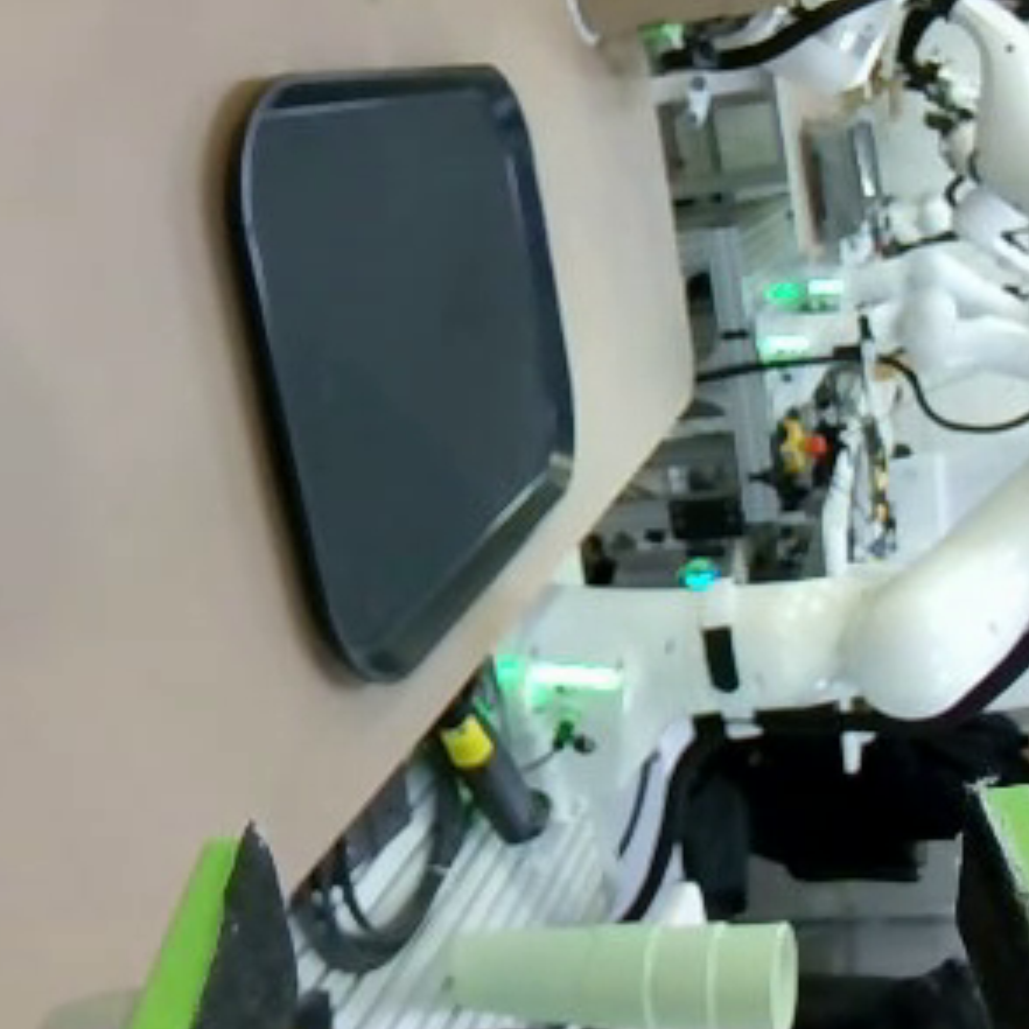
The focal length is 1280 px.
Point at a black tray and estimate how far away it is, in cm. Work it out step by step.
Pixel: (400, 299)
Opposite edges: (362, 76), (457, 617)
Span in pixels = √((457 - 362)² + (617 - 76)²) = 549 px
Physical span ≈ 26.3 cm
Distance from the camera = focal length · physical span / span in pixels = 1280 · 26.3 / 549 = 61.3 cm
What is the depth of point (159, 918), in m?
0.391
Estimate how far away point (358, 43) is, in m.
0.601
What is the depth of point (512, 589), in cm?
71.6
